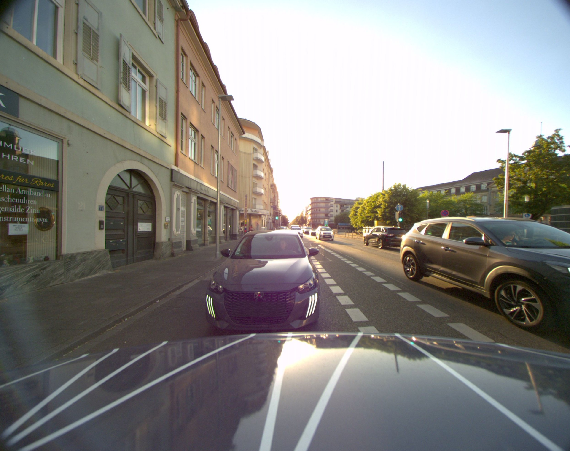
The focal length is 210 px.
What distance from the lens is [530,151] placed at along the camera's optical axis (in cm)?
1411

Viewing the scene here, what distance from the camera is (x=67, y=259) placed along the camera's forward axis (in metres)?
5.04

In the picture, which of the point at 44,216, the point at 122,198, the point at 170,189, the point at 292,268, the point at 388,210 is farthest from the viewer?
the point at 388,210

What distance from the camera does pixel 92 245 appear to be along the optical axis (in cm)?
567

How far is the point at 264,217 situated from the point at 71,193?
3896 centimetres

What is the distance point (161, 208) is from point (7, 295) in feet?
16.7

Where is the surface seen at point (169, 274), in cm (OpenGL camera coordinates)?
(-368, -157, -677)

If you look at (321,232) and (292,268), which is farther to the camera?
(321,232)

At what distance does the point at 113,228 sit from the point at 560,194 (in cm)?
2382

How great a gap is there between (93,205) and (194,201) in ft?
18.3

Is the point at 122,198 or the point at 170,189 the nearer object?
the point at 122,198

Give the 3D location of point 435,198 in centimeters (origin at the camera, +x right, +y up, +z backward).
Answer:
(4680, 814, -6312)

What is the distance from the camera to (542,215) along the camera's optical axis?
45.1 feet

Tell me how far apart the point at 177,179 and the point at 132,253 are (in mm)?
3765

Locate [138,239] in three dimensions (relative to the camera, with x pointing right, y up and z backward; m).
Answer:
(-5.31, -0.50, -7.75)

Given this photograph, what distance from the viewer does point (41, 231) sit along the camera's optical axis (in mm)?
4694

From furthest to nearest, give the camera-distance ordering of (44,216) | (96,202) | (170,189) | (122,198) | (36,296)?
(170,189), (122,198), (96,202), (44,216), (36,296)

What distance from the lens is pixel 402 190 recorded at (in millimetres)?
25690

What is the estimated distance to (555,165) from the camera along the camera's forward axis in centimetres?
1214

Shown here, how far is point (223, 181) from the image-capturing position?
658 inches

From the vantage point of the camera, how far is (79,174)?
533cm

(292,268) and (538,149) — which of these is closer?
(292,268)

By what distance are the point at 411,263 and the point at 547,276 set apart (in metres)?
2.88
